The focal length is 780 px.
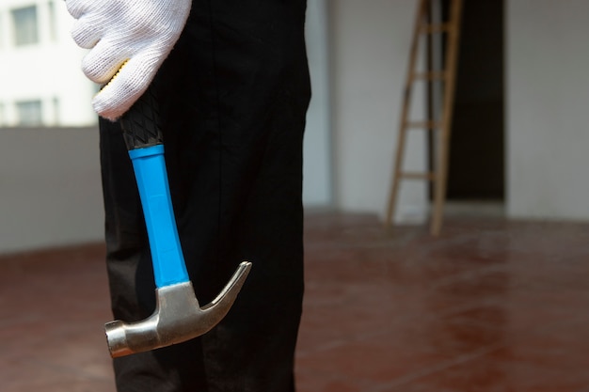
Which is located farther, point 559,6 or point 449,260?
point 559,6

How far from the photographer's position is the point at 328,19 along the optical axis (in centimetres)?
650

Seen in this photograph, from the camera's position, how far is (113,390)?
1.76 meters

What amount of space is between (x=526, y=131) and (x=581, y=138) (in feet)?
1.25

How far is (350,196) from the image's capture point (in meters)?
6.50

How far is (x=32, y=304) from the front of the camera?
2.94 metres

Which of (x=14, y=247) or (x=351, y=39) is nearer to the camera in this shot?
(x=14, y=247)

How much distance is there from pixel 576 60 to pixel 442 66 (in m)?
1.32

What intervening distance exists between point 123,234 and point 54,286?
266cm

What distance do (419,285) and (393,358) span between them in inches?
41.8

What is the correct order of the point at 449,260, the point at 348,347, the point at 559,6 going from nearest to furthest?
the point at 348,347
the point at 449,260
the point at 559,6

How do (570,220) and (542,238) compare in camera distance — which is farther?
(570,220)

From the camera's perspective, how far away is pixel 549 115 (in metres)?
5.29

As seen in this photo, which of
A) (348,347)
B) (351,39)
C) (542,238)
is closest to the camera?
(348,347)

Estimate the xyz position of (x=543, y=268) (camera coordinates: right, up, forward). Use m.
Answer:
(1.04, -0.30, 3.26)

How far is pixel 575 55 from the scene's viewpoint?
5.14 metres

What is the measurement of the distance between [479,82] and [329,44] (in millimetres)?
2027

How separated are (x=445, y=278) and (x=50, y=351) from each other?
1.57 meters

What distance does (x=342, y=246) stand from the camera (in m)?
4.26

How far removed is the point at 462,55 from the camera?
779 cm

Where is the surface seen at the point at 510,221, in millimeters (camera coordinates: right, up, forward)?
(1463, -172, 5273)

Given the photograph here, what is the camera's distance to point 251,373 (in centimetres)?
84

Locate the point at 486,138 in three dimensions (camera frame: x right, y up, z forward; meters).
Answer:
(1.94, 0.58, 7.87)
